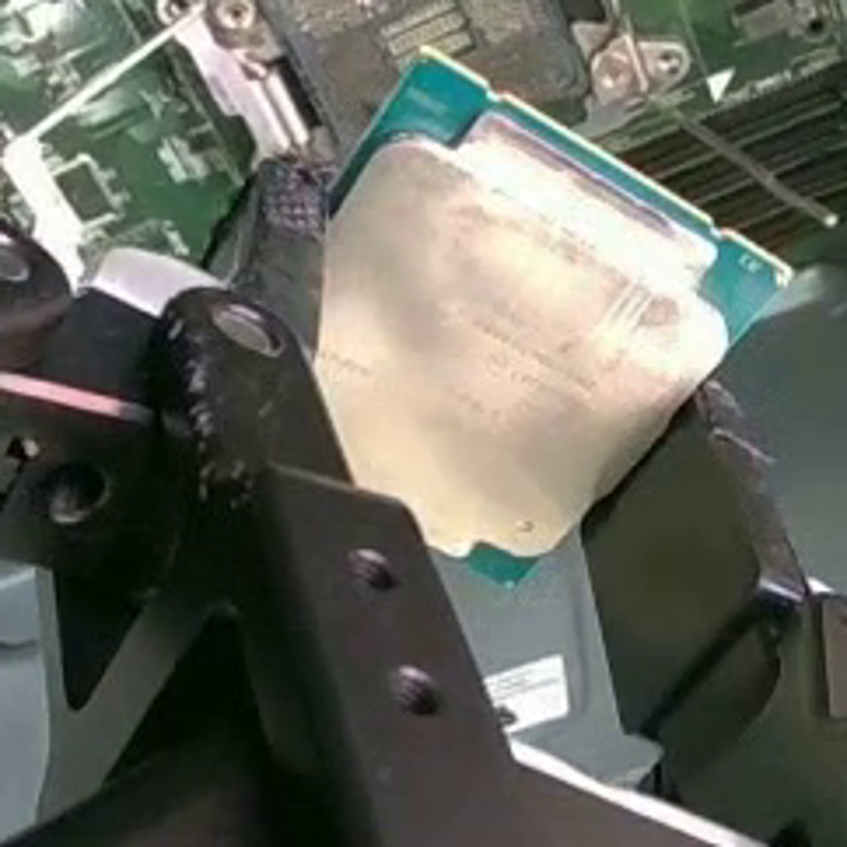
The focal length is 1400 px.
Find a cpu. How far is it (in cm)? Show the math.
Position in the image: (512, 330)
Opposite edges: (325, 227), (661, 436)
Apparent size = √((661 - 325)² + (436 - 227)²) = 396 px
Actual size ≈ 4.3 cm
Distance = focal length · actual size / apparent size = 1400 · 4.3 / 396 = 15.2 cm
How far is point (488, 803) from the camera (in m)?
0.073
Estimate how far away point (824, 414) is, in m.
0.302
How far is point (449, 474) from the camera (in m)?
0.154
